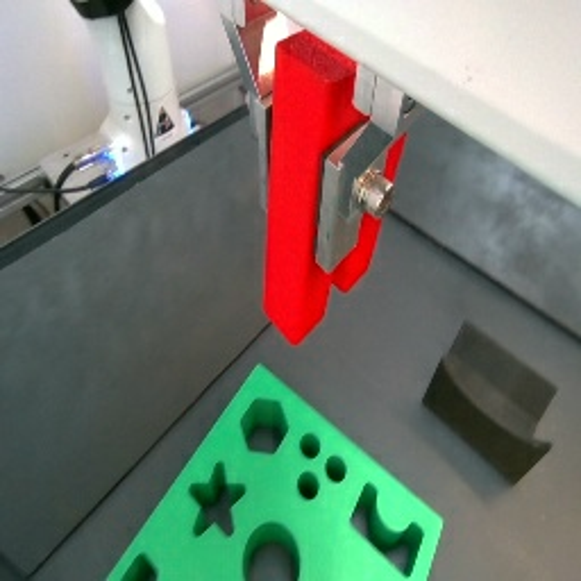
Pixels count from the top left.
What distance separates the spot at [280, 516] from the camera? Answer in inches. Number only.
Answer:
13.3
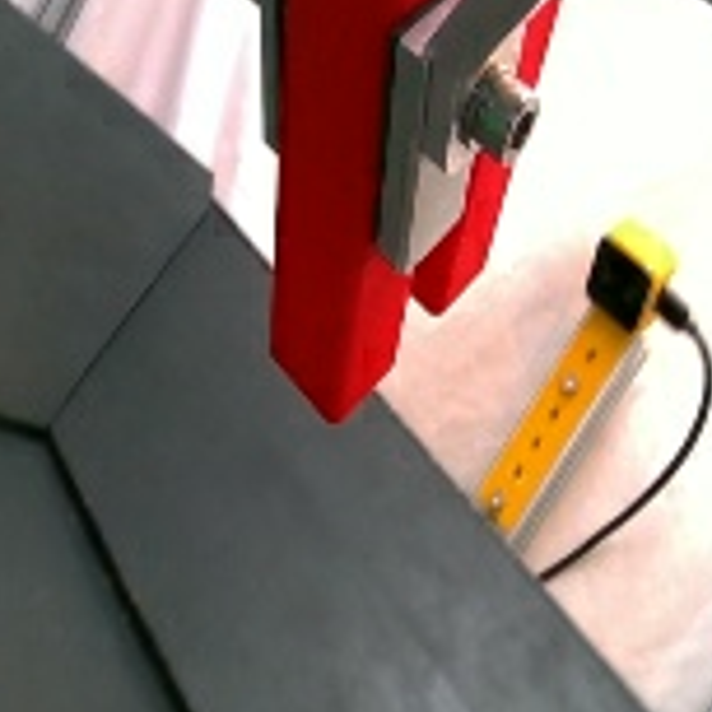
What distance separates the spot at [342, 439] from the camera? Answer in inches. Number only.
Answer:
19.2
